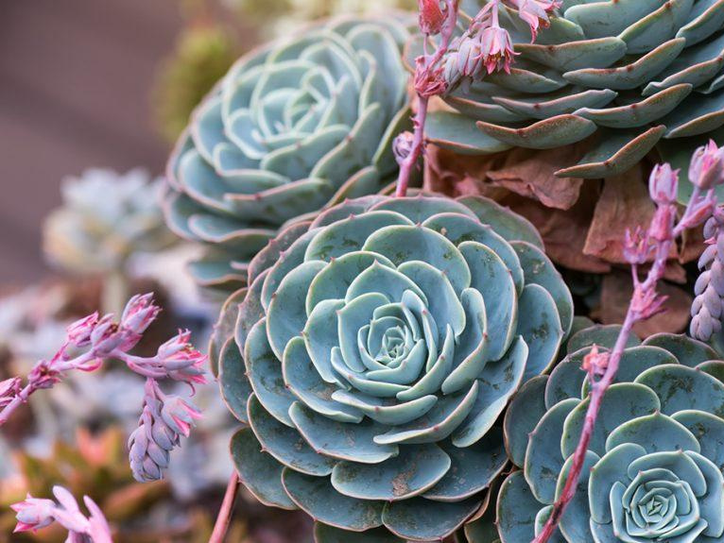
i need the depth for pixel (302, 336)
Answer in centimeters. Looks like 57.0cm.
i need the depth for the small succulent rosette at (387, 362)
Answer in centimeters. Looks like 56.4cm.
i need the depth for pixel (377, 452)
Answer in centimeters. Looks like 56.0cm.
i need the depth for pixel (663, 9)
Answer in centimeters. Looks like 57.2cm.
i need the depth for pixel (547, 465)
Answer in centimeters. Looks like 55.8cm.
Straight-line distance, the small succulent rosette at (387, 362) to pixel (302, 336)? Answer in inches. About 1.3in.
